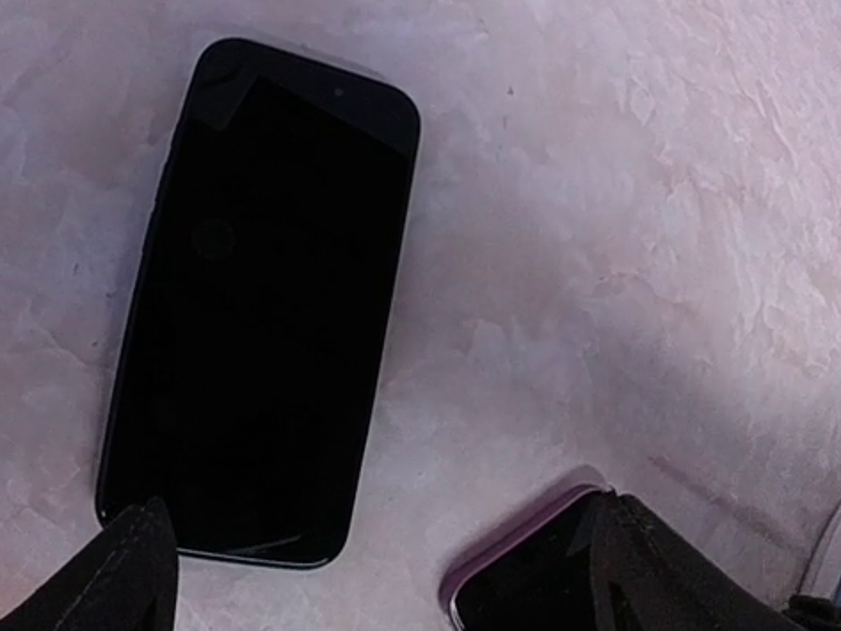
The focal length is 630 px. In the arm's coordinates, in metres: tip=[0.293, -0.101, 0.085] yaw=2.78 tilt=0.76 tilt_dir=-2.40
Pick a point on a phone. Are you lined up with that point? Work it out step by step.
Phone: at (239, 422)
Going straight down, the gripper lands at: (271, 466)
Offset right in the image ≈ -0.009 m
Offset up in the image ≈ 0.013 m
Image right, in the arm's axes = (cos(yaw), sin(yaw)) = (cos(2.78), sin(2.78)) = (-0.935, 0.354)
Image up, in the arm's axes = (-sin(yaw), cos(yaw)) = (-0.354, -0.935)
Move = offset right × image right + offset up × image up = -0.009 × (-0.935, 0.354) + 0.013 × (-0.354, -0.935) = (0.004, -0.015) m
Target = tip + move = (0.293, -0.101) + (0.004, -0.015) = (0.297, -0.116) m
Length of the move = √(0.004² + (-0.015)²) = 0.016 m
Lined up (within 0.02 m)? 0.016 < 0.02, so yes
